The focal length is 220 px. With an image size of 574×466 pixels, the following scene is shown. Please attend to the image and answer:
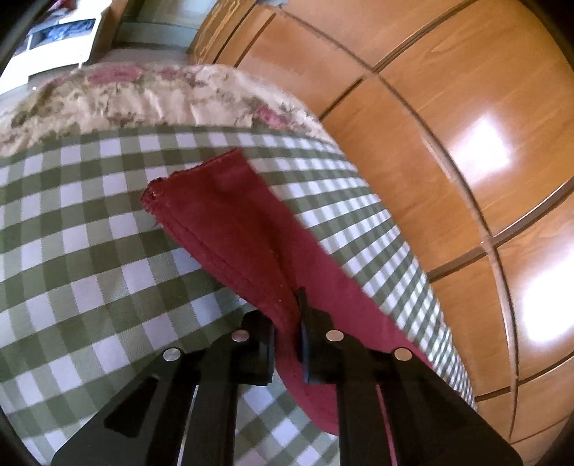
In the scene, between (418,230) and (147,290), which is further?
(418,230)

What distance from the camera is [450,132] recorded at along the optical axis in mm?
272

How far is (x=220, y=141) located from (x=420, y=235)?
14.81 inches

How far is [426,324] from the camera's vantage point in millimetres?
258

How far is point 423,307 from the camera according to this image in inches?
10.76

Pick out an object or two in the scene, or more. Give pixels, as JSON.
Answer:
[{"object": "dark red garment", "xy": [230, 219]}, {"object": "floral quilt", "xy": [144, 97]}]

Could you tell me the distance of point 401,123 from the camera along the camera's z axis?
0.323 meters

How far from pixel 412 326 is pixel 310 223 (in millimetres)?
191

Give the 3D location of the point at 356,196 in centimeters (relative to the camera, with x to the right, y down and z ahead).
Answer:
(9.5, -5.7, 28.4)

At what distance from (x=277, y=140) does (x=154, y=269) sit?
0.619ft

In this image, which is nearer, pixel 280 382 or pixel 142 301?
pixel 142 301

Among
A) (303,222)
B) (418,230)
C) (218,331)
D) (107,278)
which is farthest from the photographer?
(418,230)

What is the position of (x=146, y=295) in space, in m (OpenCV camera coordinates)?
(-0.070, 0.028, 0.092)

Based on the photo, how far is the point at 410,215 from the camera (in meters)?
0.369

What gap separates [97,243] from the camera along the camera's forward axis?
84 mm

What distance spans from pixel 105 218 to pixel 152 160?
0.179 feet

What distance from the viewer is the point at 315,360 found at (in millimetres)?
67

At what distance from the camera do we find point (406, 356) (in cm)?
6.0
